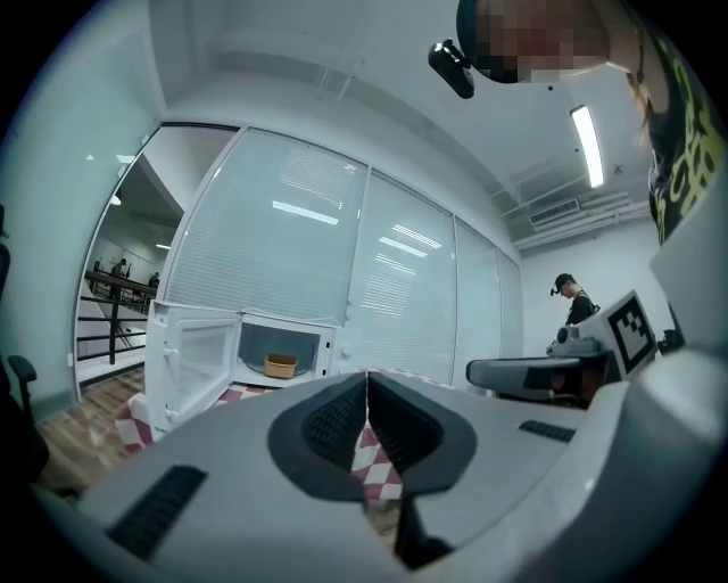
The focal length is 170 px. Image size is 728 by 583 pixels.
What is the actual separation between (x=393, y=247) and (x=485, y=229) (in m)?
1.842

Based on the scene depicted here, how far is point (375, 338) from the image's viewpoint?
112.3 centimetres

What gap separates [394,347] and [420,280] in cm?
58.5

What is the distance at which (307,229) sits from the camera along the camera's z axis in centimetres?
100.9

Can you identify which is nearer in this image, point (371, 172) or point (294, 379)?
point (294, 379)

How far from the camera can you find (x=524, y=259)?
279.9cm

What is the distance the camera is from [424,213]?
1.546 m

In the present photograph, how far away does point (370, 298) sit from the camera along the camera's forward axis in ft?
3.749

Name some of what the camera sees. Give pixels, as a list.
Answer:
- container (281, 364)

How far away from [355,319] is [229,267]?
0.799 m

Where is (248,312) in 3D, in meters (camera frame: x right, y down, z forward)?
(-0.387, 0.070, 0.499)

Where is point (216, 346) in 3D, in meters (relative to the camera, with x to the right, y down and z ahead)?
(-0.395, 0.147, 0.358)

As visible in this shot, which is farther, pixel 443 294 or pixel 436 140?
pixel 436 140

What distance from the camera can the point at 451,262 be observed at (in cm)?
161.3

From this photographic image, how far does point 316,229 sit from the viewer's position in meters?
1.036

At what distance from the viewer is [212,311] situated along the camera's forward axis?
303mm

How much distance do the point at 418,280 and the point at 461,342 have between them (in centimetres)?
79.7

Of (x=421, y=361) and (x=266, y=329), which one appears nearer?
(x=266, y=329)
